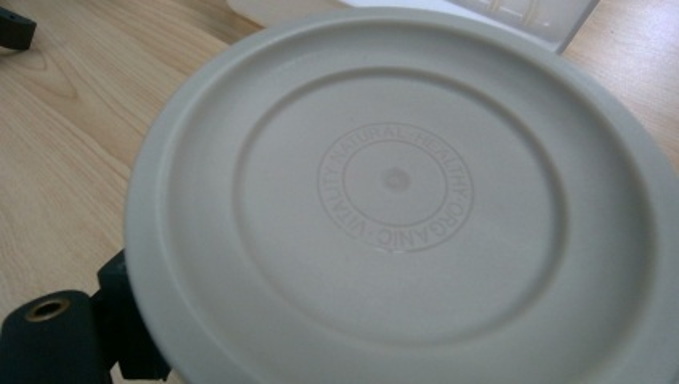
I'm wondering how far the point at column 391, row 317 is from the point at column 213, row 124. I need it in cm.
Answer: 6.0 cm
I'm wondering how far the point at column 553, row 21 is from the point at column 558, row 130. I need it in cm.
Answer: 19.5 cm
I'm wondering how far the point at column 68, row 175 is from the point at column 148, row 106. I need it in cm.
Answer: 5.6 cm
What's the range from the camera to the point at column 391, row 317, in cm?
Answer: 6.7 cm
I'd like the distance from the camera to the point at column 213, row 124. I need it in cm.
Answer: 8.5 cm
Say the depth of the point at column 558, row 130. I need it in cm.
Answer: 8.8 cm
